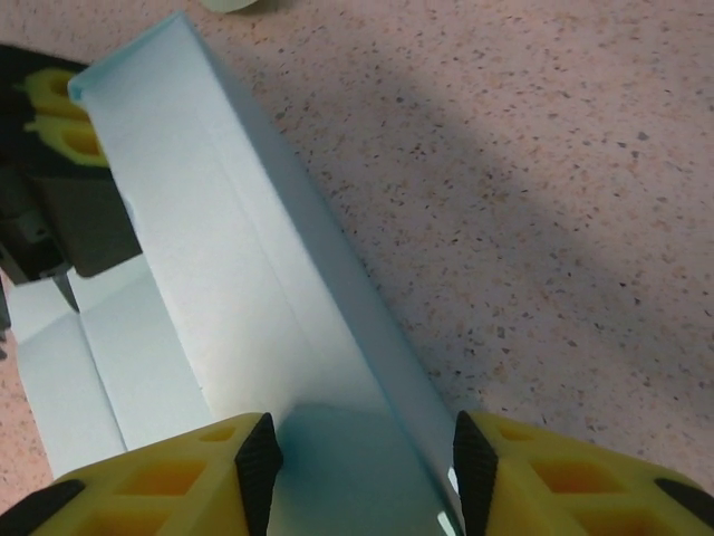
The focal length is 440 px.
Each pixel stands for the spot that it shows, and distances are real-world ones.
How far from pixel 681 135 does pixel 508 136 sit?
0.071 metres

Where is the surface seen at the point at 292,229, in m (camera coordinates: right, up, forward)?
(-0.016, 0.010, 0.106)

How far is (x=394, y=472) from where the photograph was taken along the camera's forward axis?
0.092m

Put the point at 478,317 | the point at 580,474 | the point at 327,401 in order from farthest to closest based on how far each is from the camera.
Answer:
the point at 478,317 → the point at 327,401 → the point at 580,474

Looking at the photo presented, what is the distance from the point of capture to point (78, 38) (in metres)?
0.269

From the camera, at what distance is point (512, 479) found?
63 millimetres

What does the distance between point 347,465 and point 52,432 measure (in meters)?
0.202

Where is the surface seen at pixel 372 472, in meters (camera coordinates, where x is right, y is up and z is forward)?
(0.003, -0.043, 0.093)

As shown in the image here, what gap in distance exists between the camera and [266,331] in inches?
4.07

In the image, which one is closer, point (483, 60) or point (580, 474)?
point (580, 474)

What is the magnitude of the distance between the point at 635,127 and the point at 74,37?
1.054 ft

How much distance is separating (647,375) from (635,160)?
0.091 metres

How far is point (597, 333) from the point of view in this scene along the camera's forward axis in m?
0.178

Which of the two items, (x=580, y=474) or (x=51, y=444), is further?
(x=51, y=444)

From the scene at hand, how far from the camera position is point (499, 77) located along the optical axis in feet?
0.680

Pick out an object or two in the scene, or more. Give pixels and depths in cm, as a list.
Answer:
- box (224, 247): 11.0 cm

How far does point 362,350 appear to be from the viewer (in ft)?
0.321

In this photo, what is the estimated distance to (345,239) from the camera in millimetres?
207
